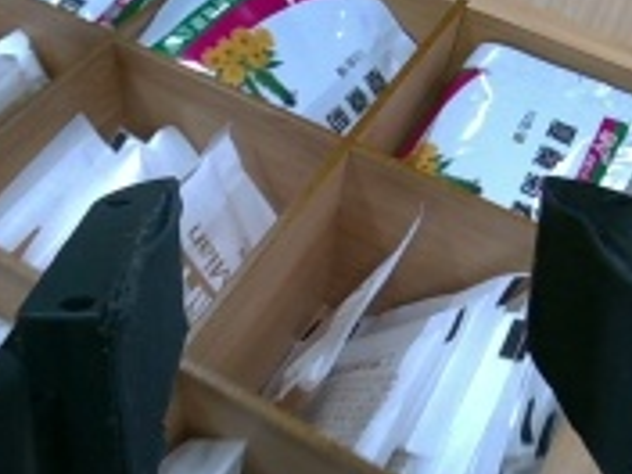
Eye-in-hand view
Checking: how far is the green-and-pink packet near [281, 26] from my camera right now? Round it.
about 22 centimetres
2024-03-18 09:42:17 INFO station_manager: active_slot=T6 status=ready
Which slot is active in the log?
The active slot is T6.
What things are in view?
Divided wooden box, white sachets, printed packets, black gripper fingers
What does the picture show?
A black gripper is held over a wooden box whose compartments contain white sachets and colorful printed packets.
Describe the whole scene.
A wooden box is divided into compartments, with plain-looking white sachets in the nearer ones and packets printed with yellow flowers and dark characters in the farther ones. Two black gripper fingers reach in from the left and right sides. The image is somewhat blurry.
